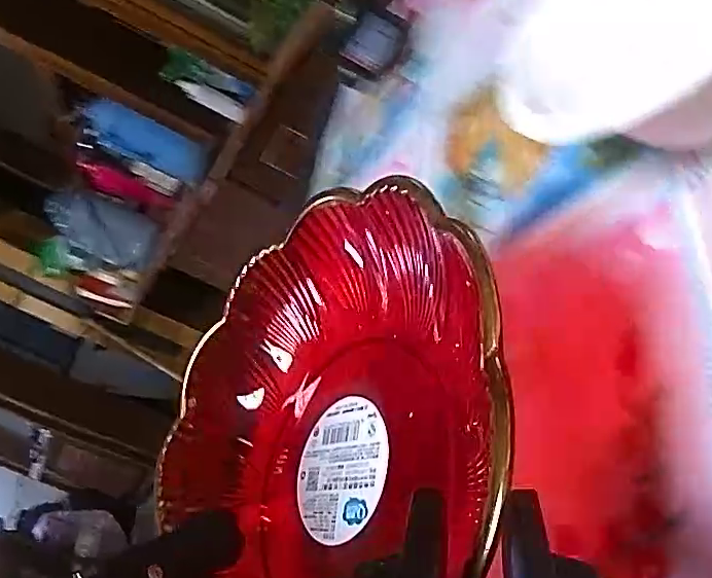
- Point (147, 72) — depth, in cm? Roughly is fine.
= 152
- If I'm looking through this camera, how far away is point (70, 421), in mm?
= 3495
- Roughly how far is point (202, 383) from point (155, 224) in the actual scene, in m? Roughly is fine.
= 1.75
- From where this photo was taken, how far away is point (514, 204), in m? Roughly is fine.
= 0.24
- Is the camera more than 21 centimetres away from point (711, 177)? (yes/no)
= No.
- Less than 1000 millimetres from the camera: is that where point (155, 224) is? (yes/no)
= No.
